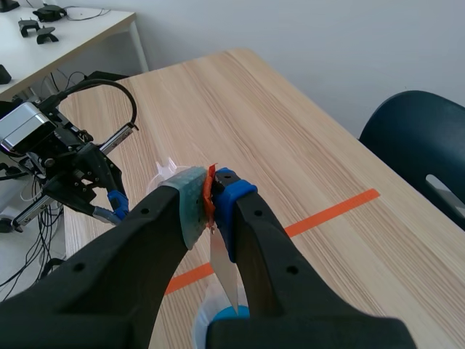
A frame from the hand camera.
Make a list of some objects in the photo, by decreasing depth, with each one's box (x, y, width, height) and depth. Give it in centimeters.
black plastic part: [33, 5, 34, 17], 118.5 cm
black plastic part: [18, 20, 22, 18], 113.4 cm
black plastic part: [36, 27, 23, 17], 107.6 cm
white table: [0, 7, 148, 93], 98.4 cm
black plastic part: [0, 65, 12, 54], 88.1 cm
dark blue chair: [360, 91, 105, 139], 58.5 cm
clear plastic cup: [146, 157, 43, 38], 47.1 cm
clear plastic cup: [192, 281, 56, 68], 40.2 cm

